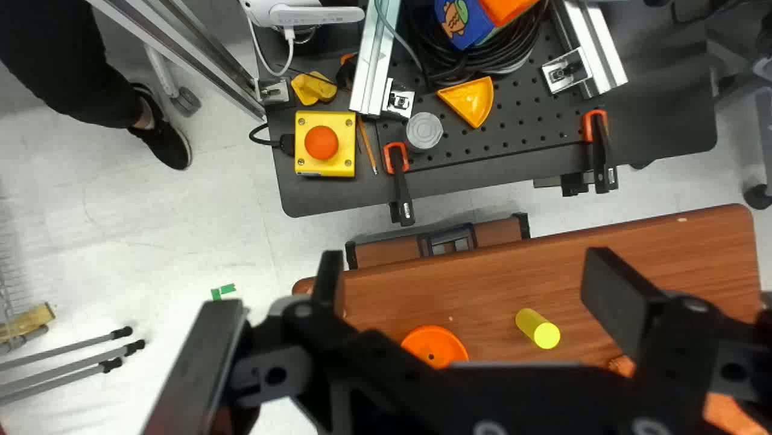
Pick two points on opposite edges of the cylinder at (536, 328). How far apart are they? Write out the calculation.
Physical size ≈ 6.2 cm
Edges: (516, 314), (558, 344)
Size in the image = √((558 - 516)² + (344 - 314)²) = 52 px
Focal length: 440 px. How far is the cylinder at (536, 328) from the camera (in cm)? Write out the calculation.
Depth = focal length · physical size / size in the image = 440 · 6.2 / 52 = 52.5 cm
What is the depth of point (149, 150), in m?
1.323
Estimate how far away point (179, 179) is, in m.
1.336
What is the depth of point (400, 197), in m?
0.563
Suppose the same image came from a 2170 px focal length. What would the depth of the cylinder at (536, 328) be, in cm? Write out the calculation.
Depth = focal length · physical size / size in the image = 2170 · 6.2 / 52 = 258.7 cm
